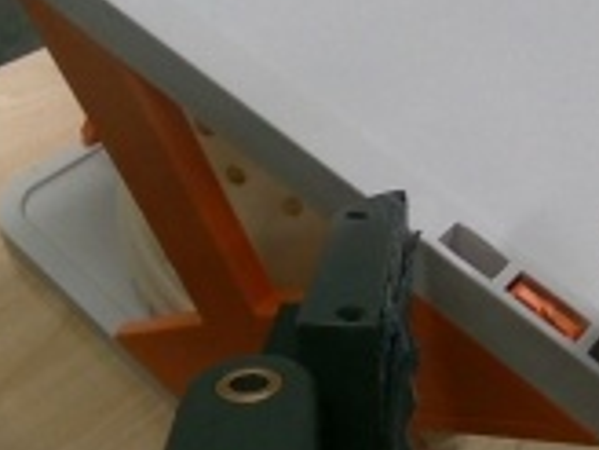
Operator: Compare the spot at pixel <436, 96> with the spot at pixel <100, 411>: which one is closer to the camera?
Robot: The spot at pixel <436, 96>
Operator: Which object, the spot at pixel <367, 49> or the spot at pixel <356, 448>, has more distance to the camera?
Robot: The spot at pixel <367, 49>
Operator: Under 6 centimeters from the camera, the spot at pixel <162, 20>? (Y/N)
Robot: N
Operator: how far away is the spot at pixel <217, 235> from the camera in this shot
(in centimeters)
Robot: ~16.8 centimeters
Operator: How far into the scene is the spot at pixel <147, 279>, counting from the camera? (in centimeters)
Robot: ~28.3 centimeters
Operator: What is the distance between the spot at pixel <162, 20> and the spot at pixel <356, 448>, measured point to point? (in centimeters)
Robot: ~8.9 centimeters
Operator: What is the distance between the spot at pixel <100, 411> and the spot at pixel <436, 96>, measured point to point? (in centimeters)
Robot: ~19.1 centimeters
